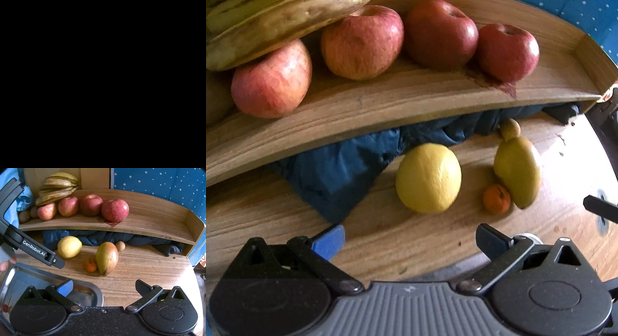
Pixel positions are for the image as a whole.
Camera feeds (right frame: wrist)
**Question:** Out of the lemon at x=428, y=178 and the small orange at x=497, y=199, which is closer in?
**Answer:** the lemon

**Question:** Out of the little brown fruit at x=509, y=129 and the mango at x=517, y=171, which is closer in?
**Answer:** the mango

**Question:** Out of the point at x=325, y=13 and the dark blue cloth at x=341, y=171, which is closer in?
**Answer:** the point at x=325, y=13

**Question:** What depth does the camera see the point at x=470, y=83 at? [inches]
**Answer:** roughly 7.0in

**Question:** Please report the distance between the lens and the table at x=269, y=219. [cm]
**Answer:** roughly 16.5cm

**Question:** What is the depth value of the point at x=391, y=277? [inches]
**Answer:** roughly 6.5in

